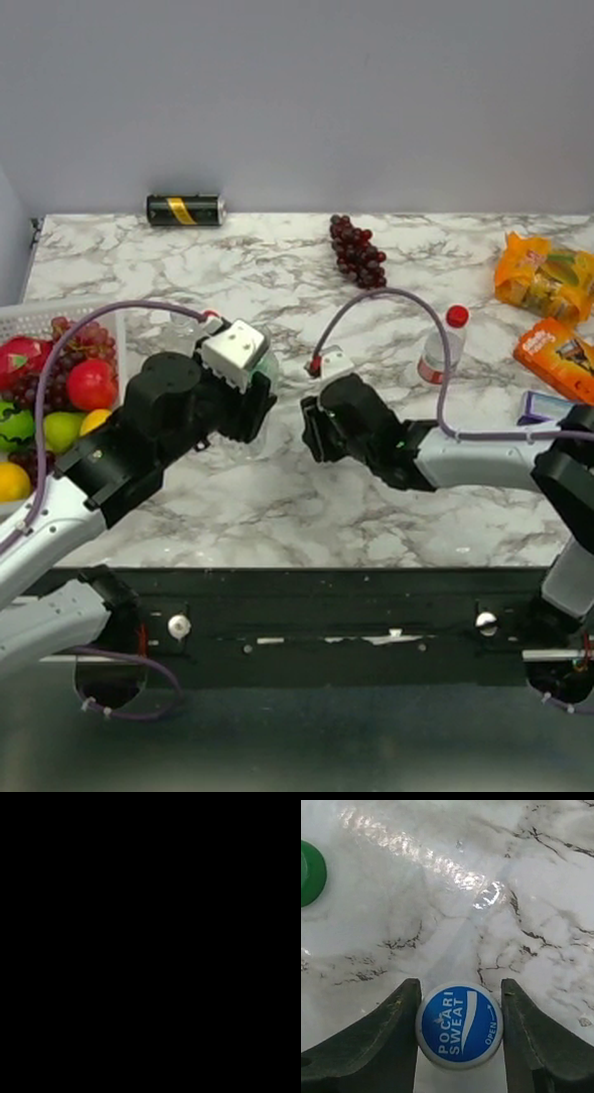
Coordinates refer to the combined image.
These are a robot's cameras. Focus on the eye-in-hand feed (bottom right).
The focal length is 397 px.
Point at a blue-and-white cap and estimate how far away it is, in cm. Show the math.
Position in the image: (459, 1025)
Edges: (459, 984), (459, 1068)
Apparent span = 1068 − 984 = 84 px
Real span ≈ 2.6 cm
Distance from the camera = focal length × real span ÷ apparent span = 397 × 2.6 ÷ 84 = 12.3 cm
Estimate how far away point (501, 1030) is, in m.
0.129
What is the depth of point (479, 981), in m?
0.167
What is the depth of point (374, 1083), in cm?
8.1
